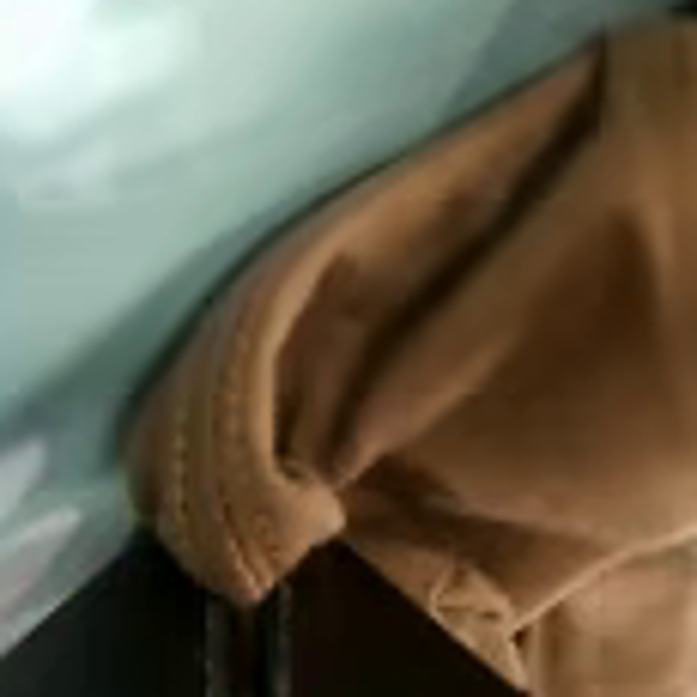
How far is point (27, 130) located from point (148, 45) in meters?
0.012

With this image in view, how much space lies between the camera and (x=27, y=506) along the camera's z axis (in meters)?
0.152

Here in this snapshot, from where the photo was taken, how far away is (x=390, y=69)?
0.469 feet

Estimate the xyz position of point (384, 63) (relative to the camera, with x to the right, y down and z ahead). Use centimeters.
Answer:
(0.4, -2.8, 14.1)

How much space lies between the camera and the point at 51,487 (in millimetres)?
154

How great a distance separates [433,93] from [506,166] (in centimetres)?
1.3

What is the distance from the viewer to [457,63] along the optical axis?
0.499 ft

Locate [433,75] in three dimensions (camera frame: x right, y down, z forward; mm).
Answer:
(9, -28, 150)

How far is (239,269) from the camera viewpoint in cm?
14.9

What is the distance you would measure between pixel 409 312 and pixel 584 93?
0.103 feet

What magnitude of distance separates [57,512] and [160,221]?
42 mm

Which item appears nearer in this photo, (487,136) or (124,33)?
(124,33)

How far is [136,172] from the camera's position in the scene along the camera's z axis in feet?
0.405

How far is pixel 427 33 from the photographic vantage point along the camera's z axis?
0.471ft

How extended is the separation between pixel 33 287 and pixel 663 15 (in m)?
0.095

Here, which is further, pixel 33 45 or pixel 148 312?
pixel 148 312

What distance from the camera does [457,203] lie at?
158 mm

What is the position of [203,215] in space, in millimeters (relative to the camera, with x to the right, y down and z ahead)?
(-14, -13, 136)

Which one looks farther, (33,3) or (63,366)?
(63,366)

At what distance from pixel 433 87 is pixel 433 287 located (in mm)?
22

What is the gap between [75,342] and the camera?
0.136m
